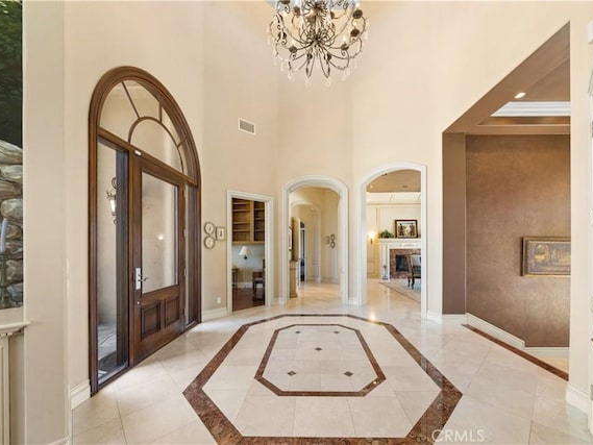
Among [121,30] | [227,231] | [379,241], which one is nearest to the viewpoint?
[121,30]

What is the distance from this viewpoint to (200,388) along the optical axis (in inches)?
105

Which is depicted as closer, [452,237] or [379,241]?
[452,237]

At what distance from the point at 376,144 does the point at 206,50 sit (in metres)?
3.70

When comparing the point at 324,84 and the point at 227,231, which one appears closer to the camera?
the point at 227,231

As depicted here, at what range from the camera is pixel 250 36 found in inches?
226

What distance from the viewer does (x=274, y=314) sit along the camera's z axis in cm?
533

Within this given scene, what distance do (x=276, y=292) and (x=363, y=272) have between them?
1.98 metres

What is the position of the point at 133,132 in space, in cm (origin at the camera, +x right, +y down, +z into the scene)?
(-194, -107, 333)

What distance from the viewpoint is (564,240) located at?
479cm

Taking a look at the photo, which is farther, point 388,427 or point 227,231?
point 227,231

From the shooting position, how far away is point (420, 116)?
5044 millimetres

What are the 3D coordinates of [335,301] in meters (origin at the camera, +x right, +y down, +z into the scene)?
(0.93, 1.88, 6.45)

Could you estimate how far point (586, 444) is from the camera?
187 centimetres

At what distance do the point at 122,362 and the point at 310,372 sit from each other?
2109 millimetres

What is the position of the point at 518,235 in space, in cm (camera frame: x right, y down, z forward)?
(405, 23, 484)

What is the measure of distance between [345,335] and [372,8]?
6138 mm

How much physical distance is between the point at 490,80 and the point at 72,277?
4905mm

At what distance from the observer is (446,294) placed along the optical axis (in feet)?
15.1

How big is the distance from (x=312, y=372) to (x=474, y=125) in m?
4.39

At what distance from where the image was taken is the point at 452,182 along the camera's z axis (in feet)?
15.2

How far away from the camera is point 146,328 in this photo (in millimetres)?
3455

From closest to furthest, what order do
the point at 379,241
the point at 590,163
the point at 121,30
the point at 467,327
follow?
the point at 590,163
the point at 121,30
the point at 467,327
the point at 379,241
